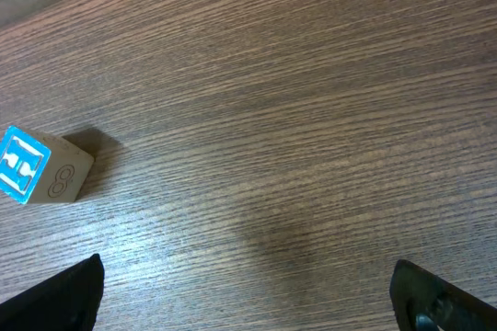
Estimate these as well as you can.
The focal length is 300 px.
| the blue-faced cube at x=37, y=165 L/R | left |
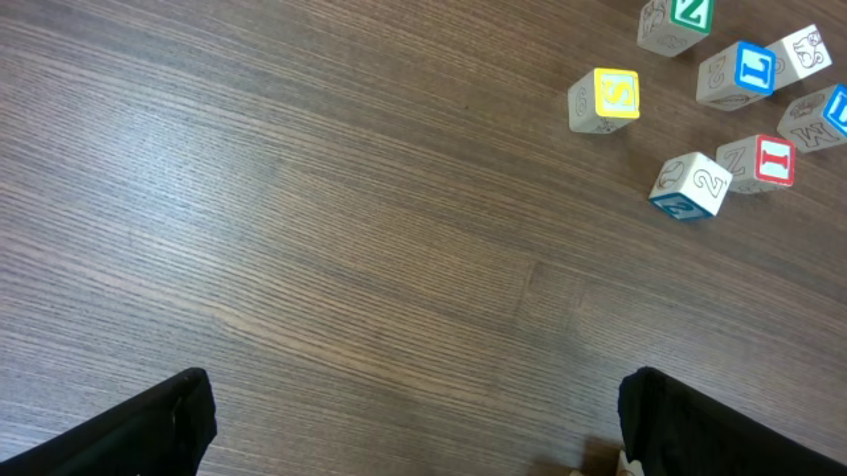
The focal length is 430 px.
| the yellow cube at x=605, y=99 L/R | right |
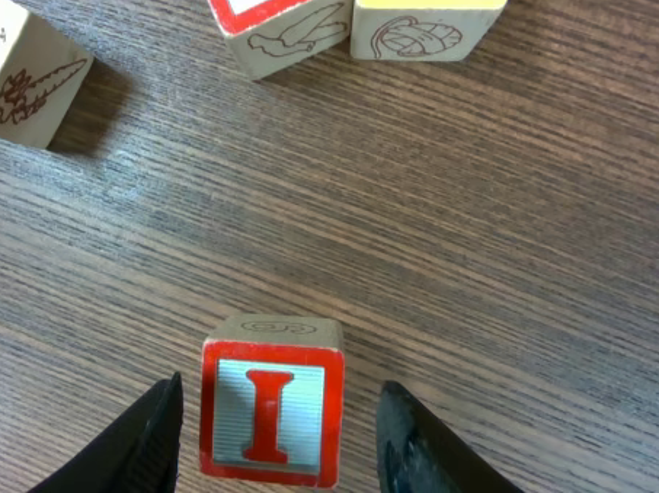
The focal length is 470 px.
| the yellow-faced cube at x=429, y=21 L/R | right |
